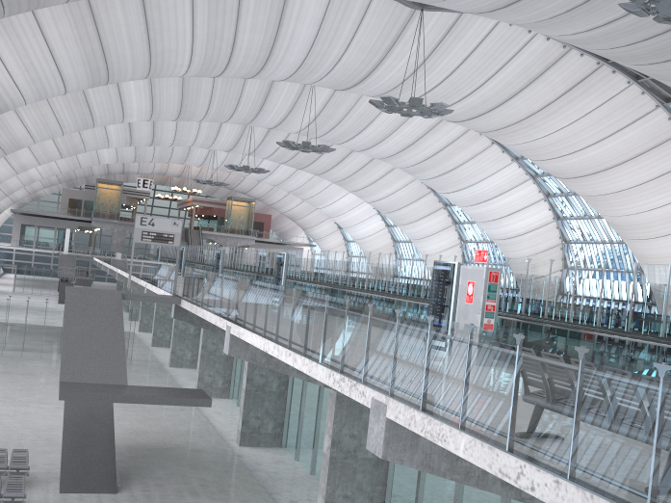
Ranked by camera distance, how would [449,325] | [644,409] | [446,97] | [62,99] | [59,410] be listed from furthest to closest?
[62,99]
[446,97]
[59,410]
[449,325]
[644,409]

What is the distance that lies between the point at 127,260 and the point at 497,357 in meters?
44.8

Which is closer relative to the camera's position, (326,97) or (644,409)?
(644,409)

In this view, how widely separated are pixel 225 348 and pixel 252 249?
91.0ft

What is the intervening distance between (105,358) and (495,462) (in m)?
17.4

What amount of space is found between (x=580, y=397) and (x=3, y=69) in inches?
1492

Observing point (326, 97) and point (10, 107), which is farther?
point (326, 97)

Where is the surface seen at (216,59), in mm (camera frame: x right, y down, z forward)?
(-6037, -9735, 43873)

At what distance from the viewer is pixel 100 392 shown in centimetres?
2076

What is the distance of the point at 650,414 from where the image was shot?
5.78 m

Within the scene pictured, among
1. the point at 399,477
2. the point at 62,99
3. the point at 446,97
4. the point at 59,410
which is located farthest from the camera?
the point at 62,99

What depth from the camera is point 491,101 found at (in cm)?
4764

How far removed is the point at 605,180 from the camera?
51667 millimetres

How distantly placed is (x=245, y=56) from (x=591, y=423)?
3960 cm

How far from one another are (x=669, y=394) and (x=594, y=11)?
2820 centimetres

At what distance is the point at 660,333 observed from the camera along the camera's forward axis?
14913 millimetres

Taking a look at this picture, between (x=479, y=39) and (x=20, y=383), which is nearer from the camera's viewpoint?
(x=20, y=383)

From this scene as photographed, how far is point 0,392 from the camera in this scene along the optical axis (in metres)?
35.4

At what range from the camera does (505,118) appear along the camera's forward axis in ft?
161

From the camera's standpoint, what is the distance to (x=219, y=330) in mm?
29853

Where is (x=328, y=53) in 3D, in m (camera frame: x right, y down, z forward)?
(-0.33, -10.13, 44.07)

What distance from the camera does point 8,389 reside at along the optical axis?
119ft

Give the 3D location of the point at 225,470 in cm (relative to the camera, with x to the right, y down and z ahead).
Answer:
(-334, 668, 2606)
